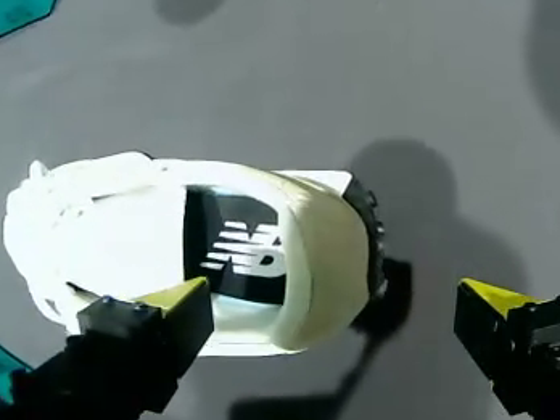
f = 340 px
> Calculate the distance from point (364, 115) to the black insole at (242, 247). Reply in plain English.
Just about 11.4 centimeters.
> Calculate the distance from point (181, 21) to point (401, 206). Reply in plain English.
Just about 22.3 centimeters.
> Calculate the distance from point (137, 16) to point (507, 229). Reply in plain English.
Just about 34.3 centimeters.
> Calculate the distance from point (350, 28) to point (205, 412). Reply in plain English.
Just about 31.7 centimeters.
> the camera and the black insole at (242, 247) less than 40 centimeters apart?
yes
